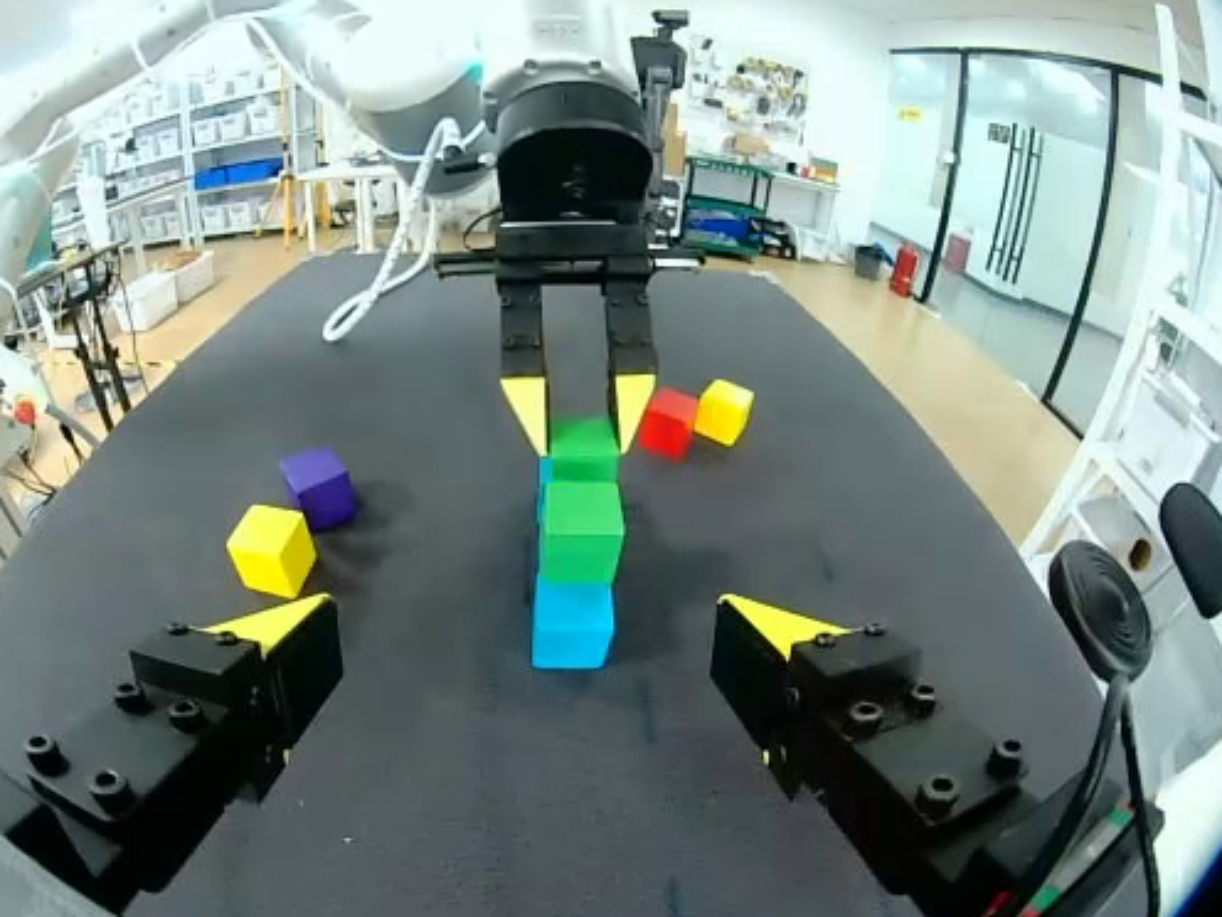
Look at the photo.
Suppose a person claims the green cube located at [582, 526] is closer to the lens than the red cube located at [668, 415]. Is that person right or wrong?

right

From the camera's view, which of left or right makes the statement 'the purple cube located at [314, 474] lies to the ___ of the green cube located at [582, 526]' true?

left

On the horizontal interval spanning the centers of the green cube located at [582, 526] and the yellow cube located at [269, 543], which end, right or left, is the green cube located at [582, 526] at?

right

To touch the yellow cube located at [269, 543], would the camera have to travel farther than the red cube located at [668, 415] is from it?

no

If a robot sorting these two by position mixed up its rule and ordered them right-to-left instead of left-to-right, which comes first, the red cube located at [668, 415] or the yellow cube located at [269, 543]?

the red cube

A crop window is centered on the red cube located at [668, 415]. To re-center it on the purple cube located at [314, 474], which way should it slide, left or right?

left

